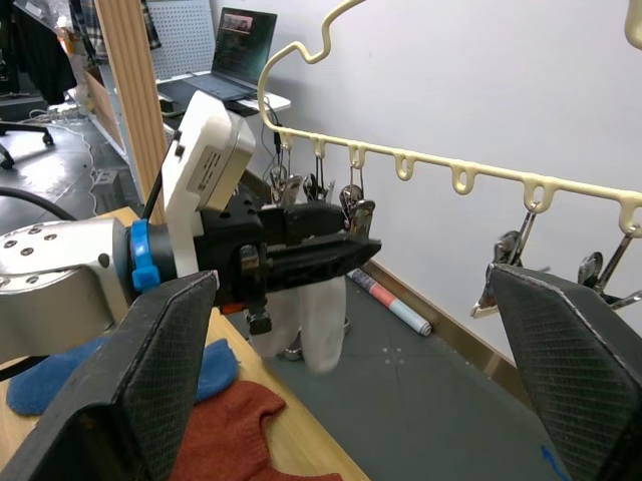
What's nearer the camera in this picture, the surface at 254,305 or the surface at 253,353?
The surface at 254,305.
Are the camera and the surface at 286,209 separated by more than 30cm? (Y/N)
N.
Work out how far the surface at 221,144 is from the camera's viewpoint.
Approximately 15.7cm.
Work out how far the surface at 568,409 is from the surface at 13,291.
Approximately 19.6cm.
How far does the camera sit from the surface at 13,291?
Approximately 16.1cm.
Does the gap between the lens and the surface at 568,409 exceed 11cm? (Y/N)
N.
Find the distance between the surface at 182,284 and the camera.
Approximately 9.0cm.
